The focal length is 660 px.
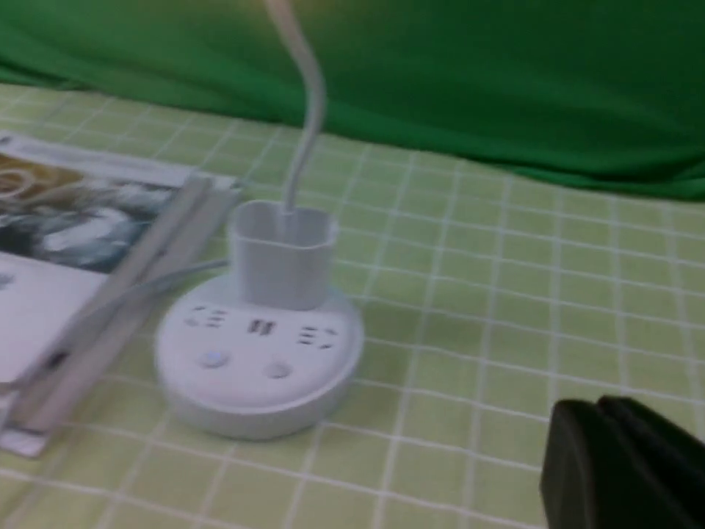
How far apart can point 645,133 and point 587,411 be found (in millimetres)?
566

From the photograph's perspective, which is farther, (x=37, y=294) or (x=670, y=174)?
(x=670, y=174)

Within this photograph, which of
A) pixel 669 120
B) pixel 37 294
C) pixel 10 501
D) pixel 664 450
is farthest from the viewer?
pixel 669 120

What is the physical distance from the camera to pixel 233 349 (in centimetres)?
41.7

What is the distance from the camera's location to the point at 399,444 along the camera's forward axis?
409 millimetres

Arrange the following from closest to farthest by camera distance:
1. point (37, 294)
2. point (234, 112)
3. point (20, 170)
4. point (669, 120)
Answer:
point (37, 294) < point (20, 170) < point (669, 120) < point (234, 112)

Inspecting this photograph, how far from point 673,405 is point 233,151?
432 mm

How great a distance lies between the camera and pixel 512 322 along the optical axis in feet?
1.624

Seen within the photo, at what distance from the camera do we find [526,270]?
21.29 inches

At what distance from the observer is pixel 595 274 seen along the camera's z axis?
542 millimetres

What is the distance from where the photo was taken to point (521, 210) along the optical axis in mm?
599

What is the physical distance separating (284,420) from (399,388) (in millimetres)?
86

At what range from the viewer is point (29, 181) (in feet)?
1.710

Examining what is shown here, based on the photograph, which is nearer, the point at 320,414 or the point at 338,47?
the point at 320,414

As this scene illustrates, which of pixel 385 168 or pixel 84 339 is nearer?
pixel 84 339

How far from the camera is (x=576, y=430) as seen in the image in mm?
106

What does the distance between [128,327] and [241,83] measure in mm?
312

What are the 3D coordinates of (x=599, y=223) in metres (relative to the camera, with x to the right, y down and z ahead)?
(0.217, -0.036, 0.592)

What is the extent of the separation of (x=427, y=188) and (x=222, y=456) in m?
0.323

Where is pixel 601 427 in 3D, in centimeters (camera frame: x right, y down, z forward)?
(3.9, 2.6, 10.6)

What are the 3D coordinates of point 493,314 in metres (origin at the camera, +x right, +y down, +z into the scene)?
(0.105, 0.038, 0.500)

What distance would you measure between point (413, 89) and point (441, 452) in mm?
360

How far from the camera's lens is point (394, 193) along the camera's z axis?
605 mm
